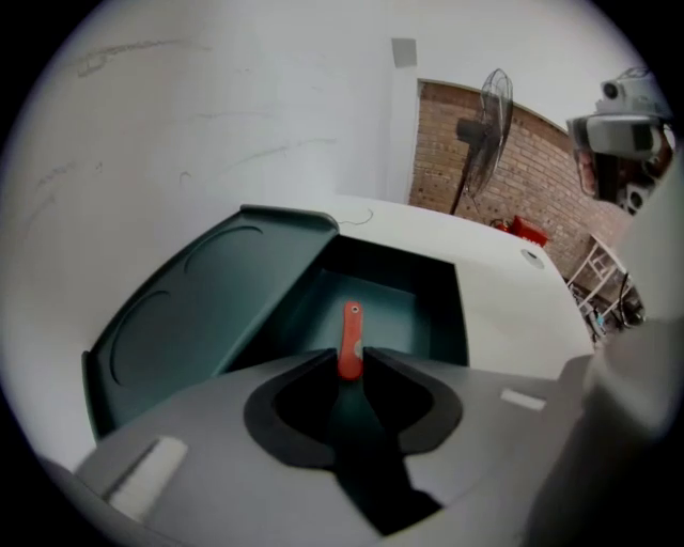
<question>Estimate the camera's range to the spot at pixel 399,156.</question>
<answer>1.019 metres</answer>
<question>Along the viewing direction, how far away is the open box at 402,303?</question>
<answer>0.160 metres</answer>
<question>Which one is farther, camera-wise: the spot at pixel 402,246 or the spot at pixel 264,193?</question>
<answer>the spot at pixel 402,246</answer>
